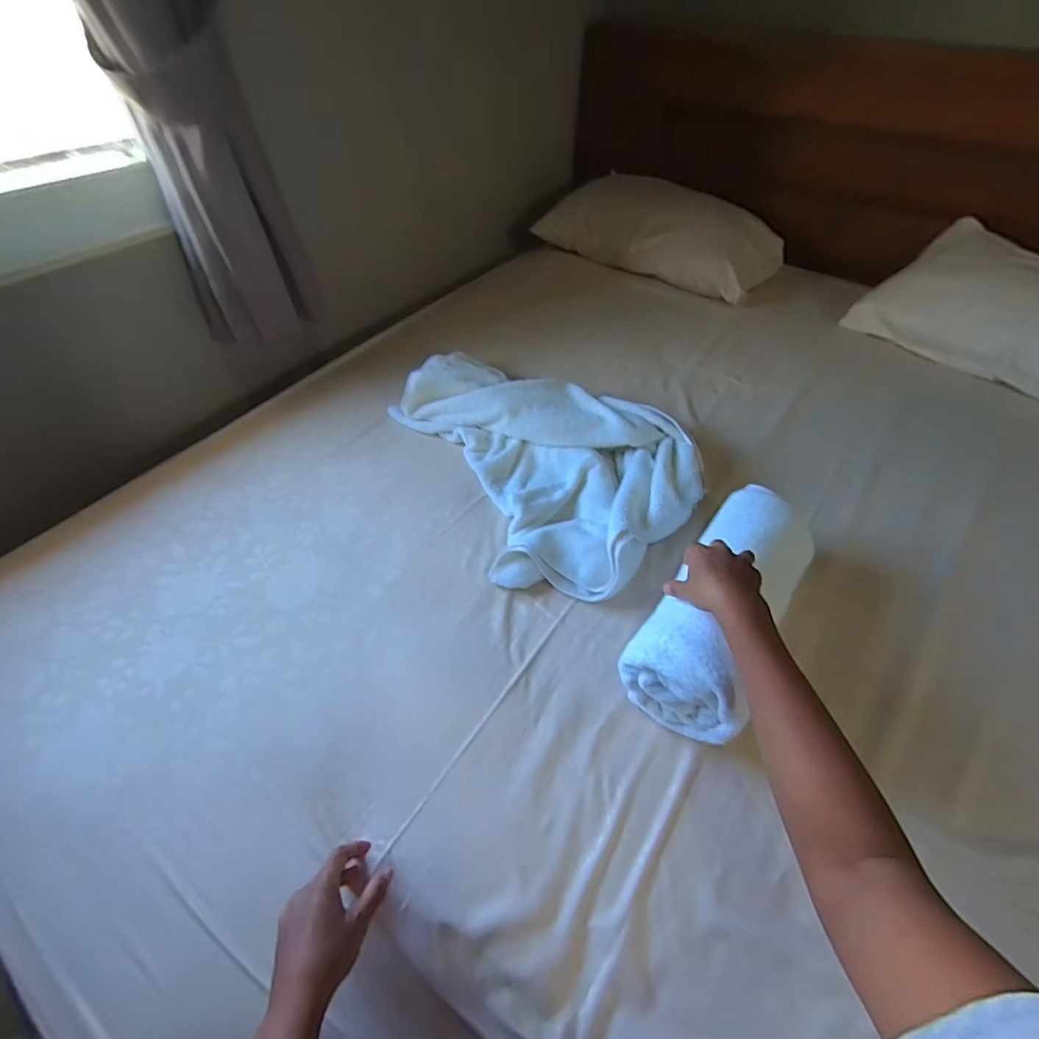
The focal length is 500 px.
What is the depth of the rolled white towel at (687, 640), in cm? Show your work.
Edges: (798, 518), (659, 725)
True size ≈ 30.4 cm
Size in pixels = √((798 − 659)² + (725 − 518)²) = 249 px
Distance = focal length × true size / size in pixels = 500 × 30.4 / 249 = 61.0 cm
